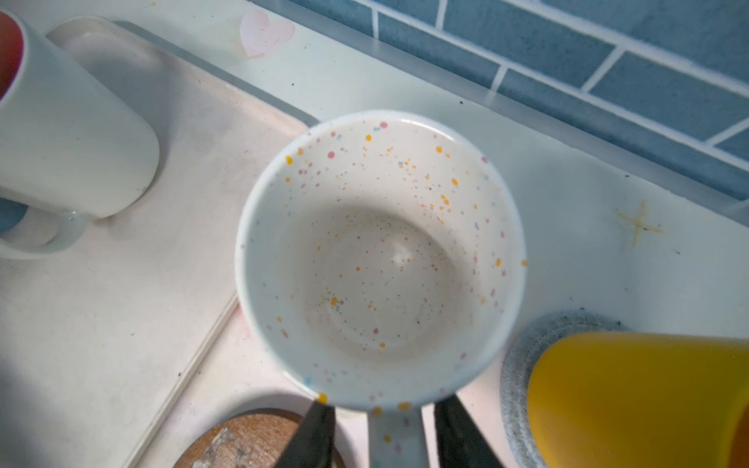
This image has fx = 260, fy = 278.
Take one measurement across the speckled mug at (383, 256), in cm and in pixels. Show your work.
True size: about 8.9 cm
Edge pixels: (300, 388), (461, 135)
Size in pixels = sqrt((461 - 300)^2 + (388 - 135)^2) = 300 px
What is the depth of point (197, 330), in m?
0.173
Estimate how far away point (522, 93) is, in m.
0.229
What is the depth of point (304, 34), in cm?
23.6
